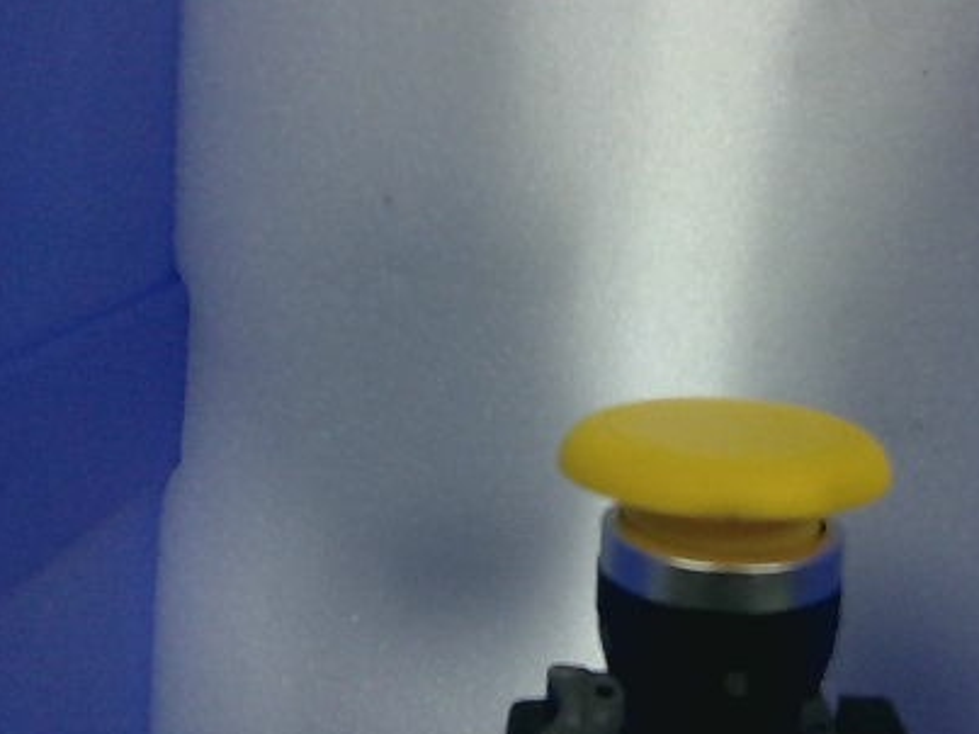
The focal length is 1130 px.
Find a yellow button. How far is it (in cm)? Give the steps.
Position in the image: (669, 458)
Endpoints: (559, 459), (887, 459)
Size in pixels = 887 − 559 = 328 px
True size ≈ 4.2 cm
Depth = focal length × true size / size in pixels = 1130 × 4.2 / 328 = 14.5 cm
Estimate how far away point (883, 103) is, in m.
0.181
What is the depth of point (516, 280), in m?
0.187
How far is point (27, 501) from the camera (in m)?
0.147
